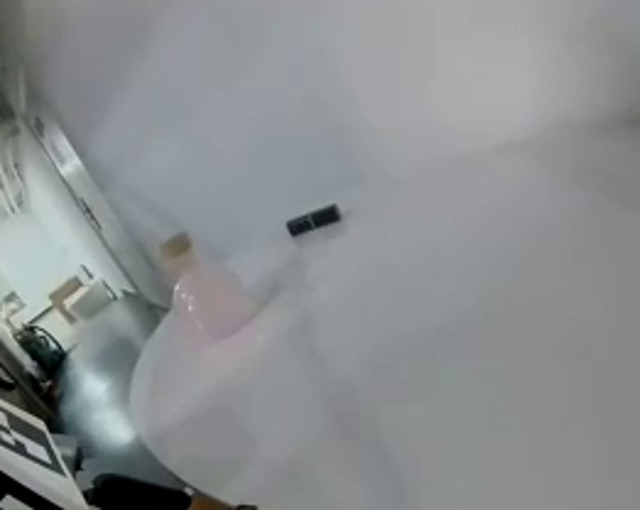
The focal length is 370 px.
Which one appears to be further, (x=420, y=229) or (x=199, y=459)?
(x=420, y=229)

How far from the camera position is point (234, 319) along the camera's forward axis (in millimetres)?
345

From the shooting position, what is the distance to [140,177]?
62.90 inches

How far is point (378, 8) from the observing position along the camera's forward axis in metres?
0.57

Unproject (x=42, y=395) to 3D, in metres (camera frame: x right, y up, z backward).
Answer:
(-1.903, -0.930, -1.968)

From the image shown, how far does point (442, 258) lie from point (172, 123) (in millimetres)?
1117

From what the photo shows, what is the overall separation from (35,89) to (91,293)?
2.59 m

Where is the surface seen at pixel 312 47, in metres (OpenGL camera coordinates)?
(-0.002, 0.397, -0.694)

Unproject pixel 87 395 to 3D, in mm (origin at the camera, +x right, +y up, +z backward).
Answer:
(-1578, -934, -2066)

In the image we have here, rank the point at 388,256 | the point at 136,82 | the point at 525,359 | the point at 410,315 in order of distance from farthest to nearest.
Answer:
the point at 136,82, the point at 388,256, the point at 410,315, the point at 525,359

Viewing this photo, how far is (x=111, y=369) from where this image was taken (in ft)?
7.55

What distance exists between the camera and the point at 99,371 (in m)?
2.35

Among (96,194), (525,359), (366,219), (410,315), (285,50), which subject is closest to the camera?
(525,359)

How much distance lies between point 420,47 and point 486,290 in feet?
1.53

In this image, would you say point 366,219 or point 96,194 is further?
point 96,194

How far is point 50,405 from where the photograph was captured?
1.94 metres

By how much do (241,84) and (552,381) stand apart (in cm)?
89.0

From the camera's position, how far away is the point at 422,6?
53.0cm

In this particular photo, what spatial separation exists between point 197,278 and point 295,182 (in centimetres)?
64.8

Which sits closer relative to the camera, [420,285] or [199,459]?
[199,459]

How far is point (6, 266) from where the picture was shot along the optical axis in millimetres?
3205

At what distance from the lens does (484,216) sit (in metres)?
0.36

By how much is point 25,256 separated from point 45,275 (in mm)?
327
